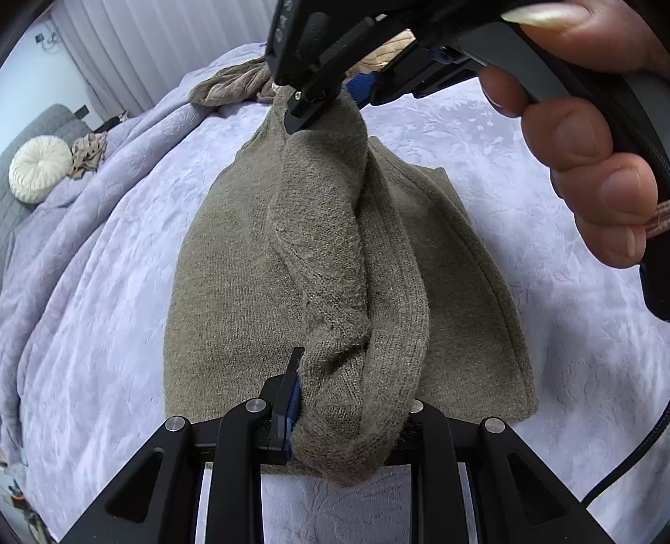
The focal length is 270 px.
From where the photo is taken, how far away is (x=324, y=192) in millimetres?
113

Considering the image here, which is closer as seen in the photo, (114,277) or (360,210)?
(360,210)

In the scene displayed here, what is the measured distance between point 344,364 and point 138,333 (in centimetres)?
25.6

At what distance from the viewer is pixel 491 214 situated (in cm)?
20.6

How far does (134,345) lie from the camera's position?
0.721 feet

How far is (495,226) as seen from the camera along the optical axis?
0.199 metres

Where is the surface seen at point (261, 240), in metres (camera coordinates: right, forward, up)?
(-0.041, 0.148, 0.018)

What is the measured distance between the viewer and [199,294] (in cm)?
13.9

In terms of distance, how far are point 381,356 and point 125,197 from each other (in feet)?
1.835

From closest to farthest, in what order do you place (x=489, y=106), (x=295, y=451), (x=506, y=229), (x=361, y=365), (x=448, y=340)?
(x=295, y=451) < (x=361, y=365) < (x=448, y=340) < (x=506, y=229) < (x=489, y=106)

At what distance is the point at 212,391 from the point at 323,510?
103mm

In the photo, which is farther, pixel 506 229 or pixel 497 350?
pixel 506 229

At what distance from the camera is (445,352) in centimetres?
13.7

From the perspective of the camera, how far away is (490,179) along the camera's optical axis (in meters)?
0.225

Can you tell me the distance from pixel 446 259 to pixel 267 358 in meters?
0.128

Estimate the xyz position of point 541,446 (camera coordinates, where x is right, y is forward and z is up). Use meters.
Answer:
(0.130, 0.103, -0.108)

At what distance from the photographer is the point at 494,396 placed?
4.66 inches

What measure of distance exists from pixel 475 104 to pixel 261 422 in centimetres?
43.1

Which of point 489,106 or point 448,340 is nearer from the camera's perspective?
point 448,340

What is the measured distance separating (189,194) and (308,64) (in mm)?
300

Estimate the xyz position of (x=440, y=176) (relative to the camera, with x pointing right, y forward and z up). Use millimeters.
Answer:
(98, 226, 90)

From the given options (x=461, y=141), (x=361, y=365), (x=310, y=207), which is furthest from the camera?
(x=461, y=141)

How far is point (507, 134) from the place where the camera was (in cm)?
25.4
